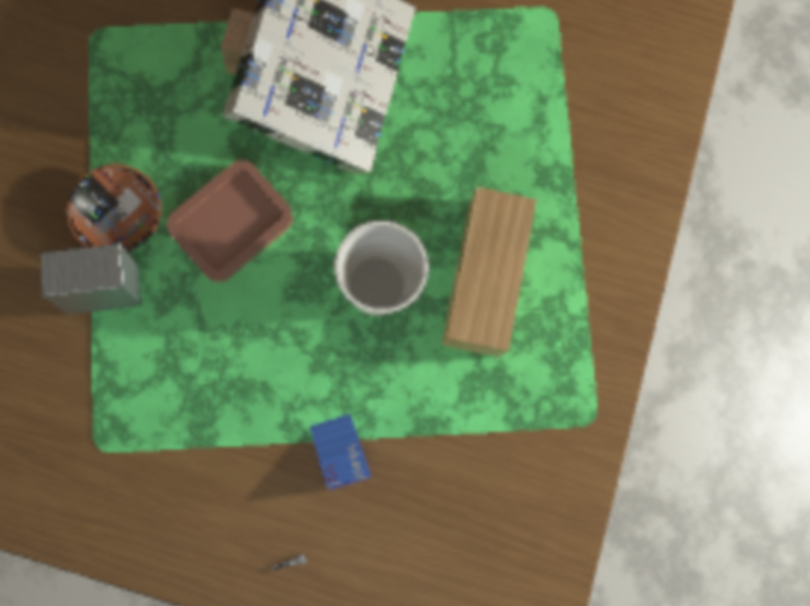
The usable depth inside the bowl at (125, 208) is 1.8 cm.
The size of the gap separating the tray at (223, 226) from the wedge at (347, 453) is 16.0 cm.
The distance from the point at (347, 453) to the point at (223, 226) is 24.7 cm.
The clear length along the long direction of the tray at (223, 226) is 8.7 cm.
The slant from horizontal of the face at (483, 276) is 0°.
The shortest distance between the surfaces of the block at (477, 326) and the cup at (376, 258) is 3.6 cm.
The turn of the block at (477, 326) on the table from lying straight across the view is 78°.
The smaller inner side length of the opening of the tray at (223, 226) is 6.4 cm.
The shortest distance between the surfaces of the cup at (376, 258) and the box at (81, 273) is 18.5 cm.
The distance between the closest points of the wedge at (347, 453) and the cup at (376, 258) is 9.6 cm.
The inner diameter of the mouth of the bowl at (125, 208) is 8.4 cm.
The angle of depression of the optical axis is 80°.
